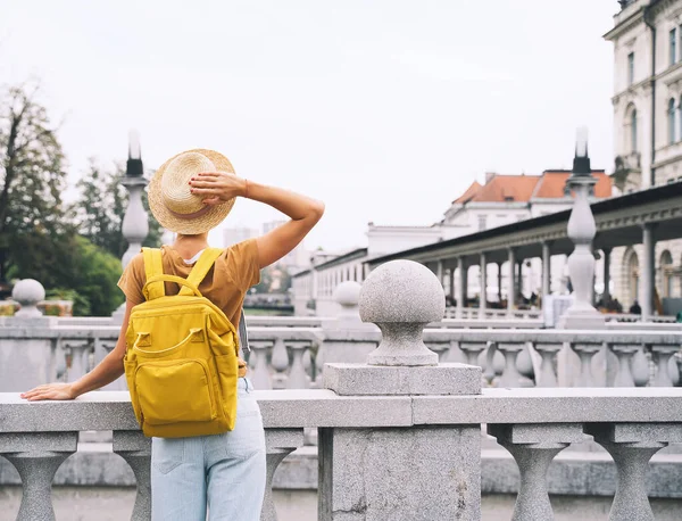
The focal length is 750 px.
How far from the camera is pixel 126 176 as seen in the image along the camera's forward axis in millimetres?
10062

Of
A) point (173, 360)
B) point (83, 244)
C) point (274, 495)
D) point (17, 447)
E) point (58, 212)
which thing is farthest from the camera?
point (83, 244)

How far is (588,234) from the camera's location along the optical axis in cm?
934

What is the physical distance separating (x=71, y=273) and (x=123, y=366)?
4536 cm

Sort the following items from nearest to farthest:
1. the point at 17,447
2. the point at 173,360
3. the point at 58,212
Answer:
the point at 173,360, the point at 17,447, the point at 58,212

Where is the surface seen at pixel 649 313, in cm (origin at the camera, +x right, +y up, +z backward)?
(863, -148, -2095)

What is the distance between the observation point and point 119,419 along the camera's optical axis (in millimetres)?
2881

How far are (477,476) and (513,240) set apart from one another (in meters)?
27.3

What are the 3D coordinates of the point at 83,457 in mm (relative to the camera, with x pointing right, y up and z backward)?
(-2318, -1775, -6742)

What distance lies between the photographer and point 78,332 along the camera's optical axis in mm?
8008

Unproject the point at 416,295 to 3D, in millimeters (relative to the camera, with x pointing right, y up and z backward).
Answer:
(303, -139, -3000)

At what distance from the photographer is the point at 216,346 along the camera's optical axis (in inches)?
92.3

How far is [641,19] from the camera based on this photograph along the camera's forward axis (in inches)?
1796

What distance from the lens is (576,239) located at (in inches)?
368

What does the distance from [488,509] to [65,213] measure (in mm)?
40549

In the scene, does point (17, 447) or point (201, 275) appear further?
point (17, 447)

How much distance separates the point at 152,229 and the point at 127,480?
6782 cm

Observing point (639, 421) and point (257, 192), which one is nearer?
point (257, 192)

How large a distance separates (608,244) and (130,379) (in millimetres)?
30576

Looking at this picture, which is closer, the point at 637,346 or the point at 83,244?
the point at 637,346

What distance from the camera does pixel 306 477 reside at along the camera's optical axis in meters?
6.65

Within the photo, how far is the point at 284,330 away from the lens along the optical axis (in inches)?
299

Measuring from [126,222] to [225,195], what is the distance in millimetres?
7633
